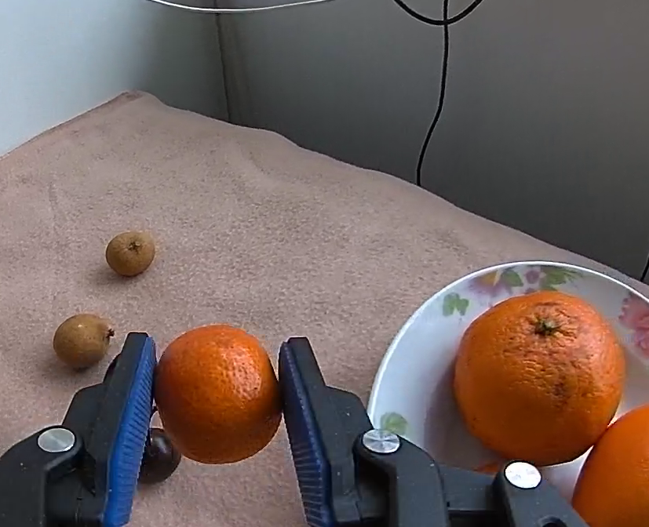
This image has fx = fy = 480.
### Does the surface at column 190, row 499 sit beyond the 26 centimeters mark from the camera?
No

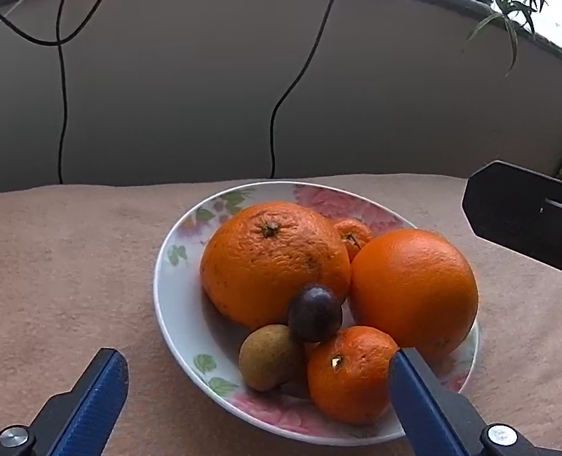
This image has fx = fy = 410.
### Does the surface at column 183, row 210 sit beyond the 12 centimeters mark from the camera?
Yes

